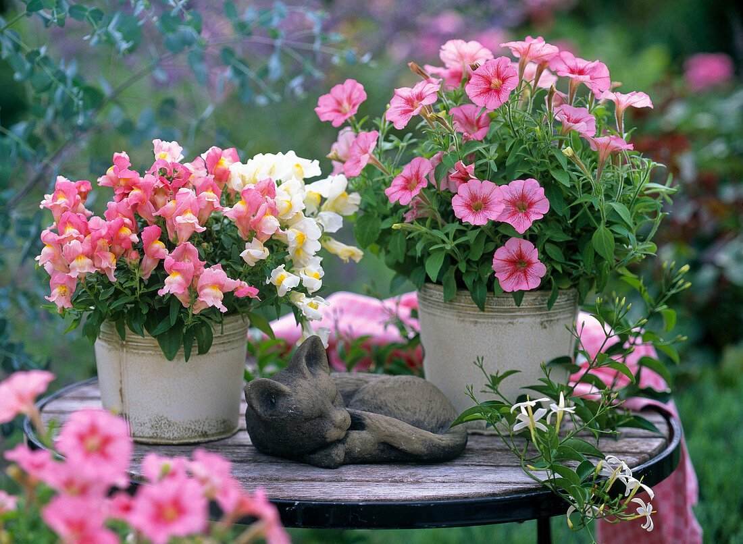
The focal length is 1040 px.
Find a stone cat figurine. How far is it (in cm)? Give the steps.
Pixel: (349, 415)
Edges: (245, 399), (465, 430)
Size in pixels = √((465 - 245)² + (430 - 399)²) = 222 px
Real size ≈ 22.6 cm
Distance = focal length · real size / size in pixels = 1040 · 22.6 / 222 = 105.9 cm
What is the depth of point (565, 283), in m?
1.107
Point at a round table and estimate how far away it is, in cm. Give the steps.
Pixel: (395, 485)
Edges: (30, 441), (658, 481)
Size in pixels = √((658 - 30)² + (481 - 441)²) = 629 px
Real size ≈ 61.8 cm
Distance = focal length · real size / size in pixels = 1040 · 61.8 / 629 = 102.2 cm
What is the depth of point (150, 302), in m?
1.044
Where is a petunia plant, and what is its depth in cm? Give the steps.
Pixel: (500, 173)
Edges: (334, 149), (669, 194)
Size in pixels = √((669 - 334)² + (194 - 149)²) = 338 px
Real size ≈ 35.6 cm
Distance = focal length · real size / size in pixels = 1040 · 35.6 / 338 = 109.5 cm
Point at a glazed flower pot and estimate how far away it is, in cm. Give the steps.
Pixel: (492, 341)
Edges: (424, 349), (570, 333)
Size in pixels = √((570 - 424)² + (349 - 333)²) = 147 px
Real size ≈ 16.1 cm
Distance = focal length · real size / size in pixels = 1040 · 16.1 / 147 = 113.9 cm
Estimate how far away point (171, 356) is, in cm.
105.4
